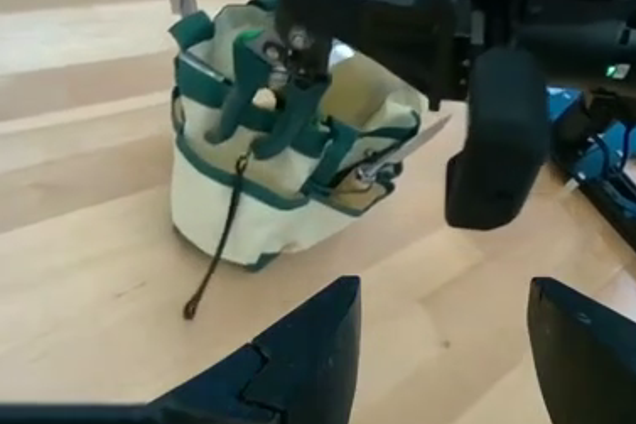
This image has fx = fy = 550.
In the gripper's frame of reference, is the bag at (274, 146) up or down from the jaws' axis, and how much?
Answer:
You'd move 2.1 cm down.
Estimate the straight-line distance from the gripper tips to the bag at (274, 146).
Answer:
23.1 cm away.
